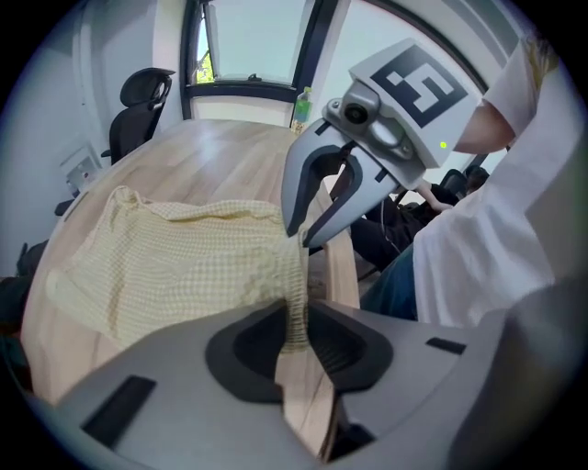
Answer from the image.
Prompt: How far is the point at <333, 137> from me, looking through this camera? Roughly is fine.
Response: 4 inches

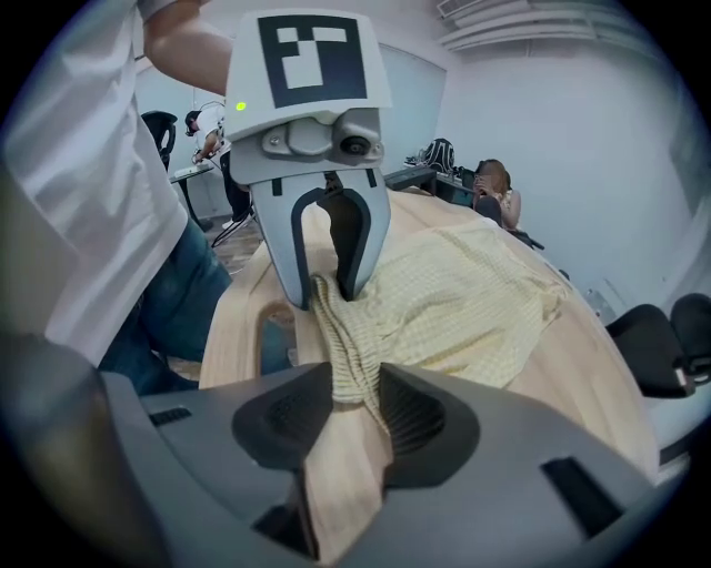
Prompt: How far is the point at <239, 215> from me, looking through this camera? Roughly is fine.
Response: 59 inches

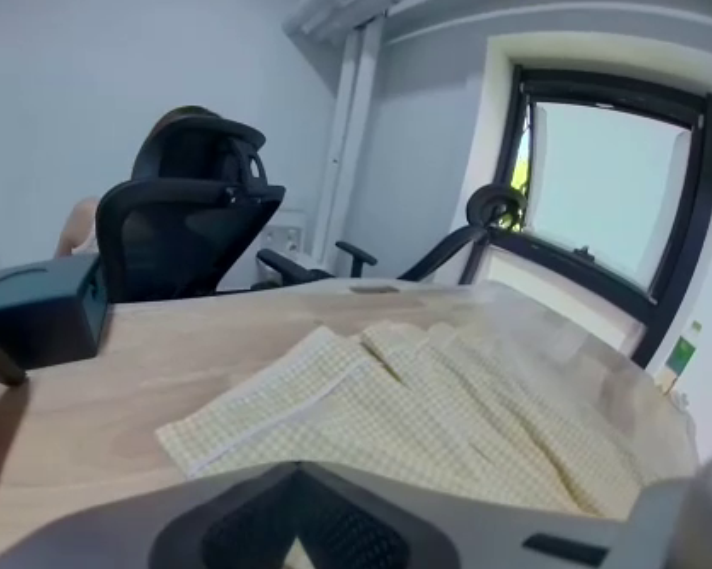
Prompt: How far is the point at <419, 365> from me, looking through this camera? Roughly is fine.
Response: 10 inches

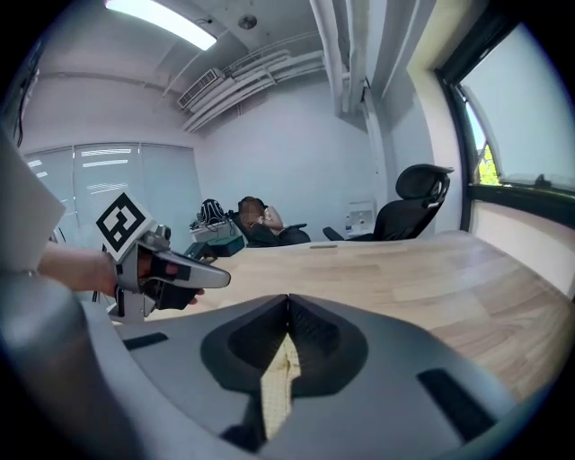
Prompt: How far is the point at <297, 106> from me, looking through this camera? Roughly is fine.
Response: 63 inches

